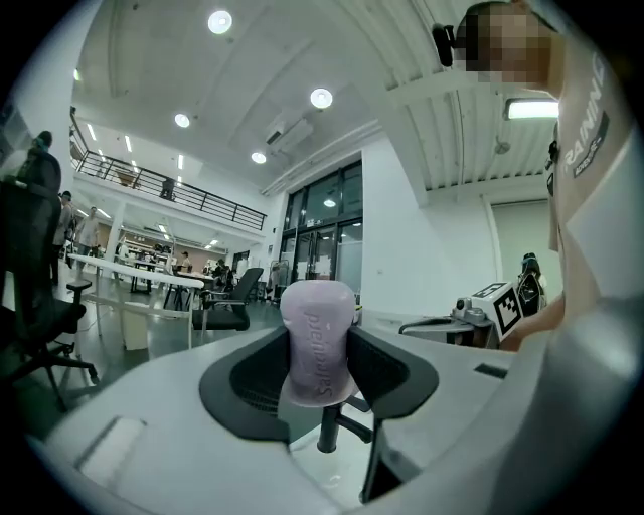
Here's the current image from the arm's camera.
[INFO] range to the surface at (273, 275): 5.01 metres
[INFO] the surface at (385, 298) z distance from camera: 2.56 metres
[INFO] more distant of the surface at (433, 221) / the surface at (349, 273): The surface at (349, 273)
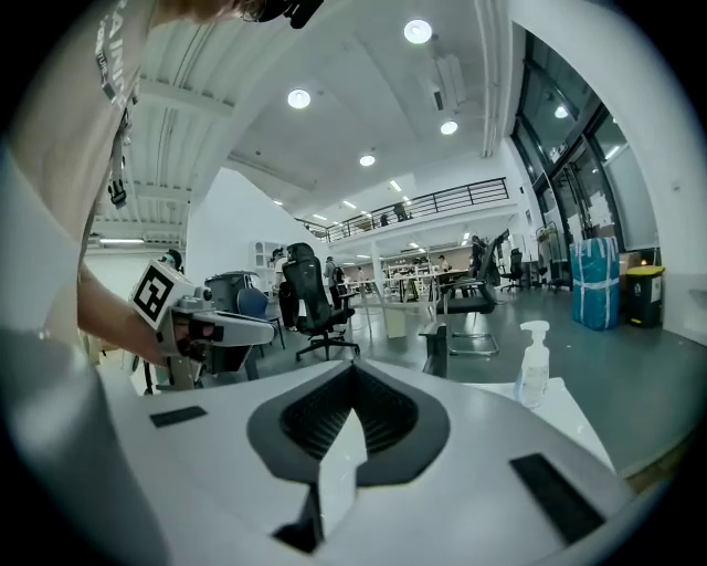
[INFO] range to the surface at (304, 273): 1.43 metres
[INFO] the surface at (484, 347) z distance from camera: 1.28 metres
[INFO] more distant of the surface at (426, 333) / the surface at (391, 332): The surface at (391, 332)
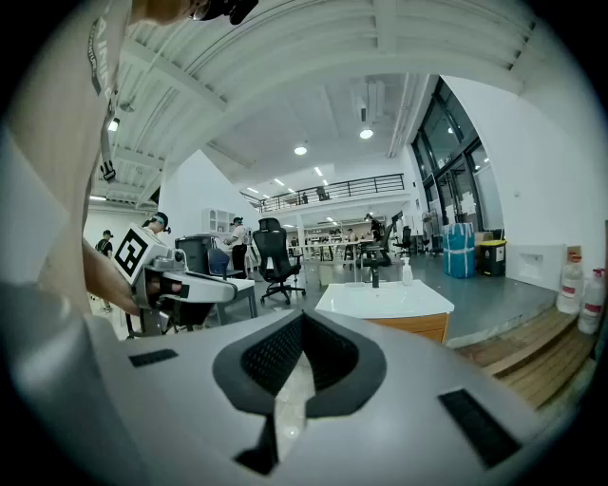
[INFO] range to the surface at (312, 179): 7.90 metres
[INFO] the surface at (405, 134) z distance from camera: 4.05 metres
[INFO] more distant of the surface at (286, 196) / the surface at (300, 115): The surface at (286, 196)
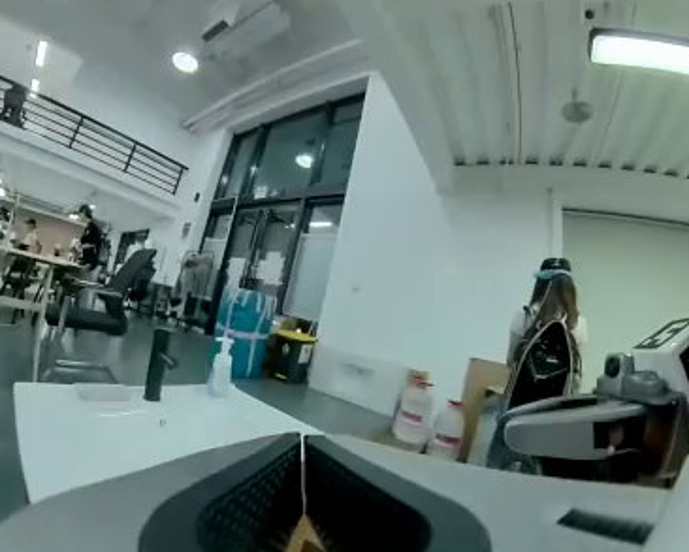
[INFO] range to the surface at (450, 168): 2.80 metres
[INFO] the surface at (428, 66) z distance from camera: 1.75 metres
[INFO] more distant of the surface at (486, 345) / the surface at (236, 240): The surface at (236, 240)
